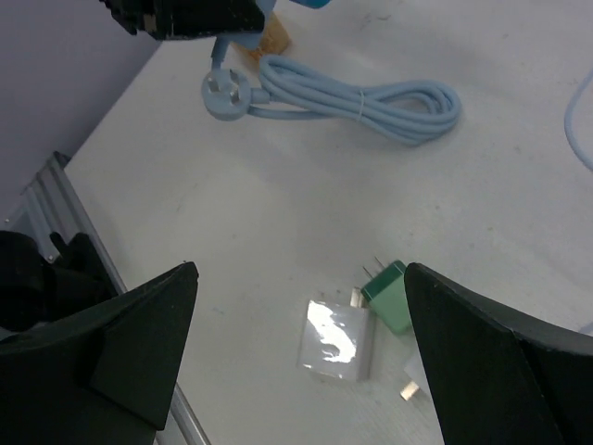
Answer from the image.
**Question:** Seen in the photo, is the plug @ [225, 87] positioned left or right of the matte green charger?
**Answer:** left

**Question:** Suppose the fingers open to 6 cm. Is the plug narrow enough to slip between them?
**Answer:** yes

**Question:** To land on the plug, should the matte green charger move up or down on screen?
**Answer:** up

